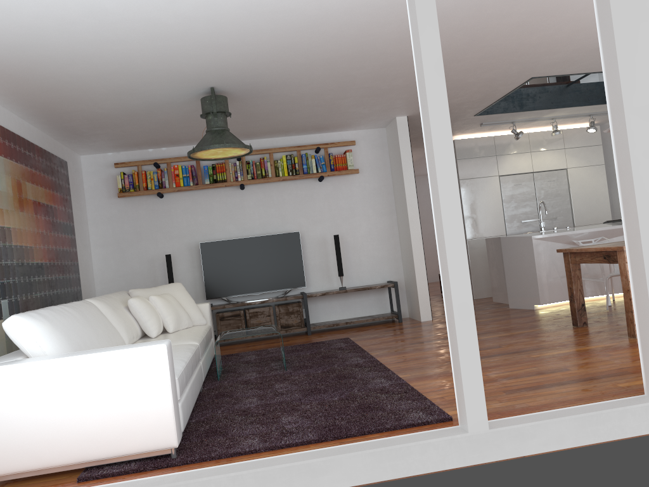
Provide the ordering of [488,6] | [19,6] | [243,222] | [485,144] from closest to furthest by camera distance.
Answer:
1. [19,6]
2. [488,6]
3. [243,222]
4. [485,144]

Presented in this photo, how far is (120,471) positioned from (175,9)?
258 cm

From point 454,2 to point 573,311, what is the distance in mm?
3065

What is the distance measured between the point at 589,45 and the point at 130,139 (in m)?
4.81

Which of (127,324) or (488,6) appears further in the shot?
(127,324)

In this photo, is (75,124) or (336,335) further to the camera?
(336,335)

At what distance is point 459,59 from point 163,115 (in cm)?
287

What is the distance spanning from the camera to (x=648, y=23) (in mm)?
2423

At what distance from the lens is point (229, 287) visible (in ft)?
22.5

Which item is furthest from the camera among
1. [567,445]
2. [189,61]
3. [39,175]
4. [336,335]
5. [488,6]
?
[336,335]

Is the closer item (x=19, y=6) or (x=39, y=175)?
(x=19, y=6)

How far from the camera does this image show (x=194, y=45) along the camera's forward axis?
392 centimetres

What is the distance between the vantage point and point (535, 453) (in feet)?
7.85

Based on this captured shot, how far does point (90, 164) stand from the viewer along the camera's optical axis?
6.90 metres

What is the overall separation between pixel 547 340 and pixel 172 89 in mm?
3838

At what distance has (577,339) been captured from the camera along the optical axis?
465 centimetres

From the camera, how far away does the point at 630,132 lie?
2.39 m

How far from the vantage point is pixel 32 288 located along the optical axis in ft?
16.0

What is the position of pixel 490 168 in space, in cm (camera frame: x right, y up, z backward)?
(253, 114, -859)

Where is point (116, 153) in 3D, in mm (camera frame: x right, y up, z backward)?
(-2564, 1116, -6942)

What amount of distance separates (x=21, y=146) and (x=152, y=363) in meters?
3.21

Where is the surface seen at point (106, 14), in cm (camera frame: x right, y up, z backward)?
(-129, 135, -332)

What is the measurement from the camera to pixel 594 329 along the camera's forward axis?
16.4 ft
